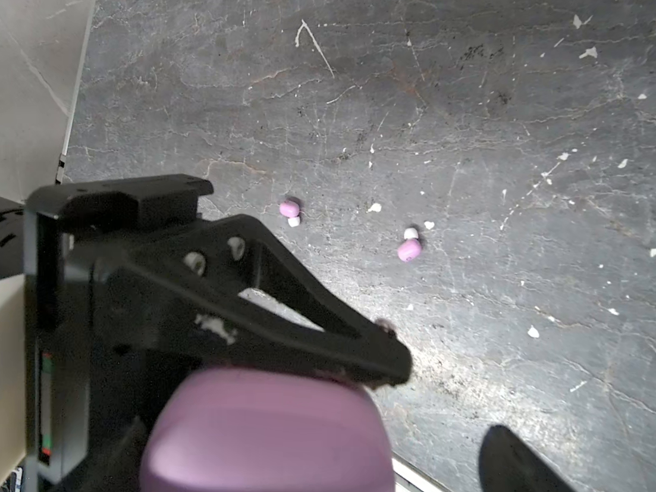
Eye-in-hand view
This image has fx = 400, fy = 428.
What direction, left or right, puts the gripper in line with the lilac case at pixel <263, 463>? Left
